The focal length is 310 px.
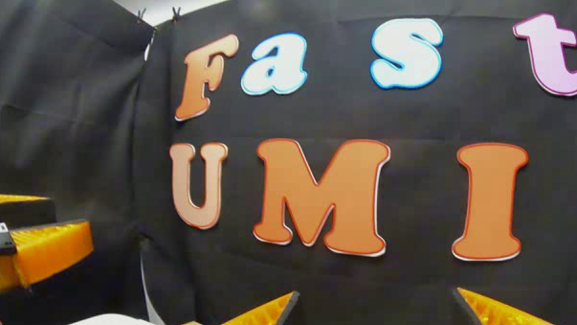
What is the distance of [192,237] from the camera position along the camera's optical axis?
899mm

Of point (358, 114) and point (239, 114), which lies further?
point (239, 114)

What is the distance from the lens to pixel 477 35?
599 mm

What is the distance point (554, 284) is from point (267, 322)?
68.3cm

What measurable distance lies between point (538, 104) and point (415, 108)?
29.7cm

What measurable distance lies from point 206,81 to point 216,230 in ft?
1.708

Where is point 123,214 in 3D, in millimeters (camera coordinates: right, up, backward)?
(-623, -208, -1004)

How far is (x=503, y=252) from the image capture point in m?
0.500

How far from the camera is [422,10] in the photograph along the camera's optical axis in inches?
26.68

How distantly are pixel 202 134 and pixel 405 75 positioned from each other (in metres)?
0.611

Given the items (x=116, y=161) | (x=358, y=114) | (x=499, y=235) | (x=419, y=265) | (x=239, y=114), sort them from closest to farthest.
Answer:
(x=499, y=235), (x=419, y=265), (x=358, y=114), (x=239, y=114), (x=116, y=161)

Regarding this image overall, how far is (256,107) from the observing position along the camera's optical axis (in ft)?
2.734

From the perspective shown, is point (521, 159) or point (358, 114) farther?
point (358, 114)

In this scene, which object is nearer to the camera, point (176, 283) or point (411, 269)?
point (411, 269)

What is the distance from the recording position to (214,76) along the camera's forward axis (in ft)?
3.066

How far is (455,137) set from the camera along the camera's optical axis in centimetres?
59.0

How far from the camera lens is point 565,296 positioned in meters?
0.400

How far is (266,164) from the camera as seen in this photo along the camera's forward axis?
787 mm

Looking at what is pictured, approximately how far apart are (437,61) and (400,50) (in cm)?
10.2

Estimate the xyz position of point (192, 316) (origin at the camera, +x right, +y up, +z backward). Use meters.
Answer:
(-0.368, -0.585, -0.904)

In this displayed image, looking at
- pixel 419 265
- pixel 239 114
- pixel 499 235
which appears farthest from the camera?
pixel 239 114

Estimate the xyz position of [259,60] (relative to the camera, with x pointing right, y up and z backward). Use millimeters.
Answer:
(-97, 331, -855)

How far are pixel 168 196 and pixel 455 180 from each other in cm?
86.0
